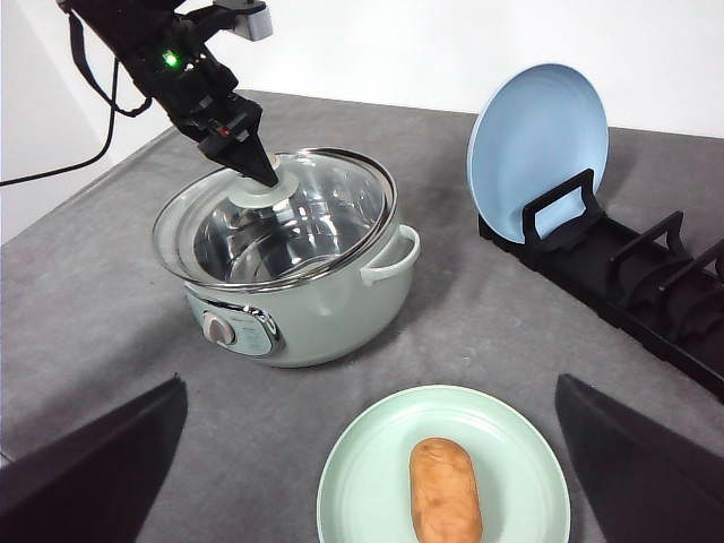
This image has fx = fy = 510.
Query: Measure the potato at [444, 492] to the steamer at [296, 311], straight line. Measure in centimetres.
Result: 19.8
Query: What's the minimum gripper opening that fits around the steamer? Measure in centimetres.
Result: 23.2
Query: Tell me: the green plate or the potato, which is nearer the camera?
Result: potato
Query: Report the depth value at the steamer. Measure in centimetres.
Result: 47.3
